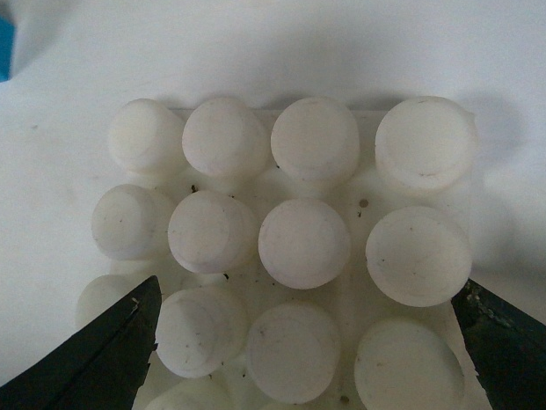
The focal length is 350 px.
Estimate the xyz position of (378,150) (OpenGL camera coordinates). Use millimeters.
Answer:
(29, 15, -97)

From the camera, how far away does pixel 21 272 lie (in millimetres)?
166

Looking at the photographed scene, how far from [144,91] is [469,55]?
128mm

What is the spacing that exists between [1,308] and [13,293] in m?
0.011

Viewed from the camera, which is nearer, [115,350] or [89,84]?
[115,350]

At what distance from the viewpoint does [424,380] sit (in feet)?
0.274

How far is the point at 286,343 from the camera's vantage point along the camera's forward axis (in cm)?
9.6

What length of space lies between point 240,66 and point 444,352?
12.2 centimetres

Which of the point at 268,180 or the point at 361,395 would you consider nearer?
the point at 361,395

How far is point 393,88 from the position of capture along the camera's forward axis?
4.82 inches

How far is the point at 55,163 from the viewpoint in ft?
0.545

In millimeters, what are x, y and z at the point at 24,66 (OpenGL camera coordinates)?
(-129, 72, -180)

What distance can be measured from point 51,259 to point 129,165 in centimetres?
7.8

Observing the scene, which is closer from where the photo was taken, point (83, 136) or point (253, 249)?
point (253, 249)

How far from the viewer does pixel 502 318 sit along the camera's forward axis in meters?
0.081

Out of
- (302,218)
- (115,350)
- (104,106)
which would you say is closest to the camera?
(115,350)

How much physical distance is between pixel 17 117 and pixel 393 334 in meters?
0.200

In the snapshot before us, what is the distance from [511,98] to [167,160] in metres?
0.114

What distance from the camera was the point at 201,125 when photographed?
0.114m

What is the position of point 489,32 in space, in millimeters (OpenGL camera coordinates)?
(71, 56, -115)

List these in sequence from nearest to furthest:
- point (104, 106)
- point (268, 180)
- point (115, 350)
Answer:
point (115, 350), point (268, 180), point (104, 106)

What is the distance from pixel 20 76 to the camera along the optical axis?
18.0cm

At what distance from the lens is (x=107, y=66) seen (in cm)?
16.3
